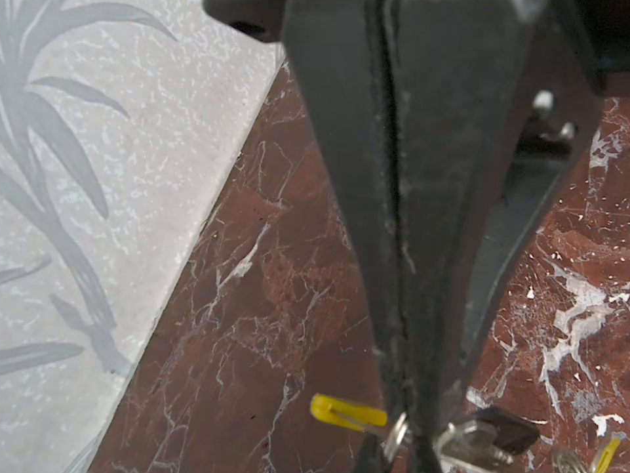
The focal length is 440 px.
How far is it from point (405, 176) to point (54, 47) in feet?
1.85

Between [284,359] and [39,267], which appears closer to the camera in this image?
[284,359]

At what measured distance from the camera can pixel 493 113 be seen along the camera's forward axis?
60 mm

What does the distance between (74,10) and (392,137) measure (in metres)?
0.58

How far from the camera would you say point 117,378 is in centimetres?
56.4

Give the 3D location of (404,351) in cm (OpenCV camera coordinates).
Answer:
(1.8, 2.0, 8.5)

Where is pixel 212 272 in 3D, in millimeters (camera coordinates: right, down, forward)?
(-110, 37, 542)

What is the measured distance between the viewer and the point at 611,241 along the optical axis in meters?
0.28

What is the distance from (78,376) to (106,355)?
30mm

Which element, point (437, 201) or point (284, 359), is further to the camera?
point (284, 359)

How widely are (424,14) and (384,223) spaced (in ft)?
0.11

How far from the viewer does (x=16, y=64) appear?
49.8 cm

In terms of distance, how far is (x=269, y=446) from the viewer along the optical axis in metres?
0.38

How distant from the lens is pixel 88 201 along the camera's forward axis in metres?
0.55

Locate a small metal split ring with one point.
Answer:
[396,437]

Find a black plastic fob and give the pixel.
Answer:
(493, 439)

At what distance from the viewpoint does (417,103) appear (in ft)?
0.22

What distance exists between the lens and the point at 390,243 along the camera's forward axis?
0.258 ft

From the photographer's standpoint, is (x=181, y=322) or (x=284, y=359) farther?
(x=181, y=322)
